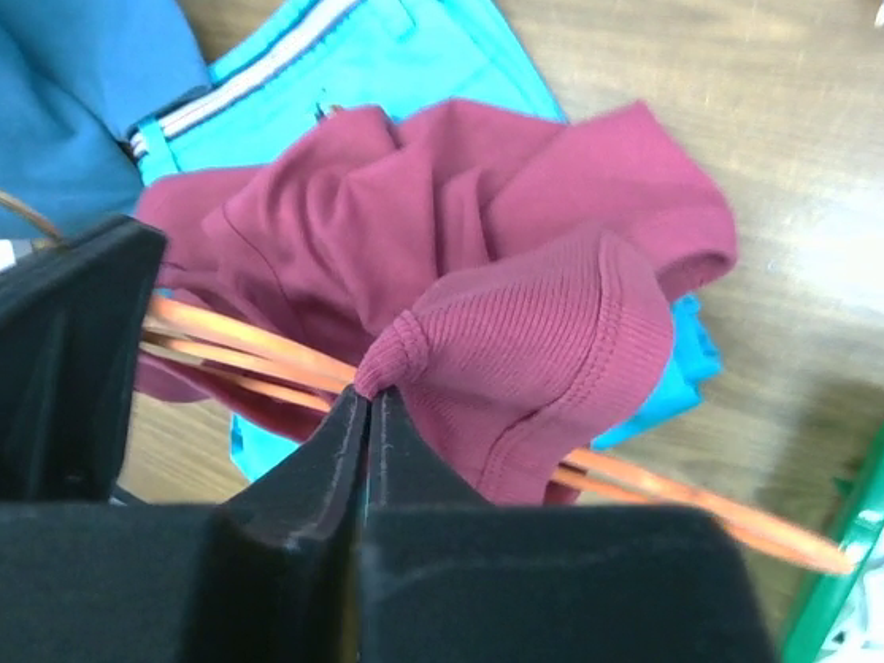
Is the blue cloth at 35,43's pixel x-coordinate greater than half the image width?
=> no
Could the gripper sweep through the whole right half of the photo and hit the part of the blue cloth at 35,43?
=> no
